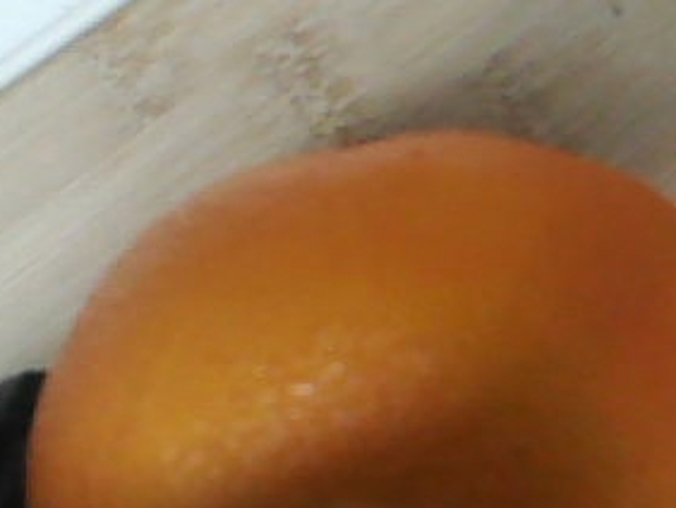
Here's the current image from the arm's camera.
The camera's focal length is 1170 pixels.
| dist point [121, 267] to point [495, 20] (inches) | 2.6 |
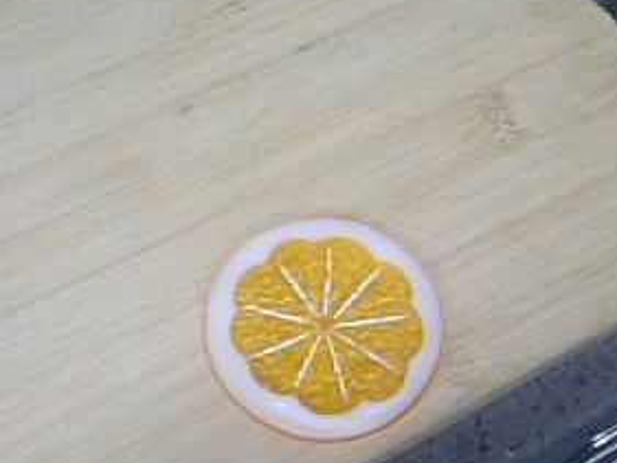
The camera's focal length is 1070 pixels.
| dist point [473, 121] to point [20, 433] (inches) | 5.6 |
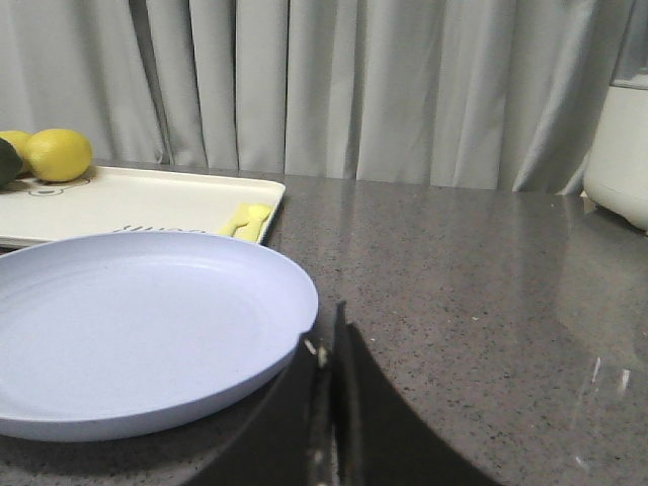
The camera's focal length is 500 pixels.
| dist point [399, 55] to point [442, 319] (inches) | 17.3 |
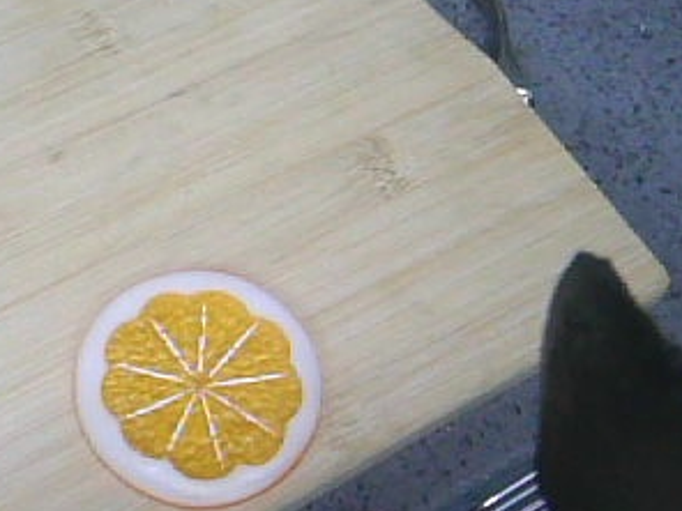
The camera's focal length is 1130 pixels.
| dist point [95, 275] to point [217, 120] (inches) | 2.2 |
